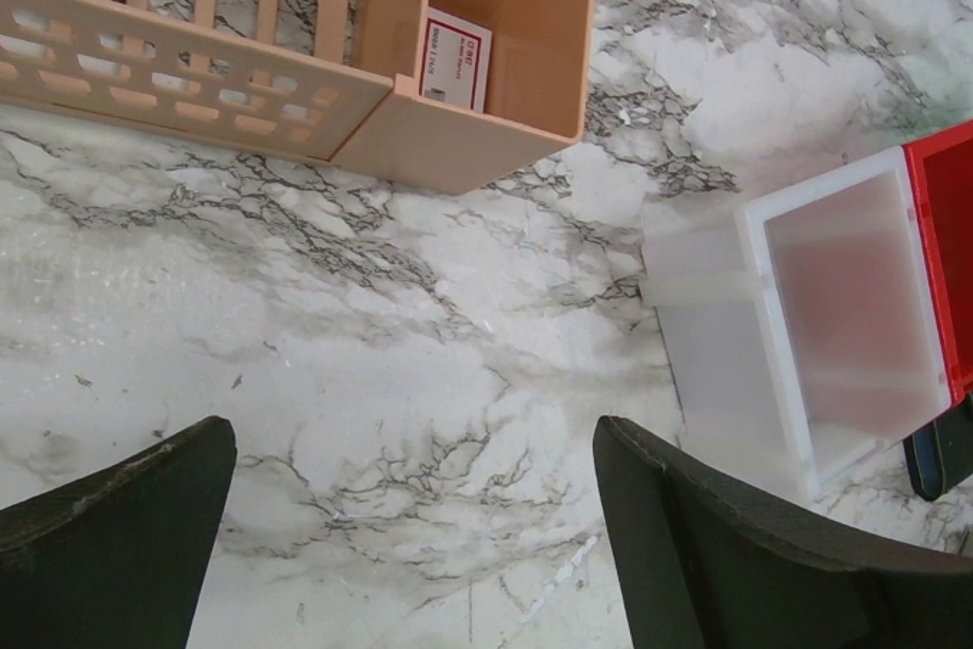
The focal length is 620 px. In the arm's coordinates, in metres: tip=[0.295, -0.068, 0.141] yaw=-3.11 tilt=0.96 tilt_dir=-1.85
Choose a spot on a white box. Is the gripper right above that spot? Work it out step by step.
White box: at (455, 65)
Going straight down, the gripper lands at: (304, 402)
Error right in the image ≈ 0.060 m
Error up in the image ≈ 0.147 m
Image right, in the arm's axes = (cos(yaw), sin(yaw)) = (cos(-3.11), sin(-3.11)) = (-1.000, -0.032)
Image up, in the arm's axes = (-sin(yaw), cos(yaw)) = (0.032, -1.000)
Move = error right × image right + error up × image up = 0.060 × (-1.000, -0.032) + 0.147 × (0.032, -1.000) = (-0.055, -0.149) m
Target = tip + move = (0.295, -0.068) + (-0.055, -0.149) = (0.240, -0.217) m
Length of the move = √((-0.055)² + (-0.149)²) = 0.159 m
Lined up (within 0.02 m)? 0.159 ≥ 0.02, so no
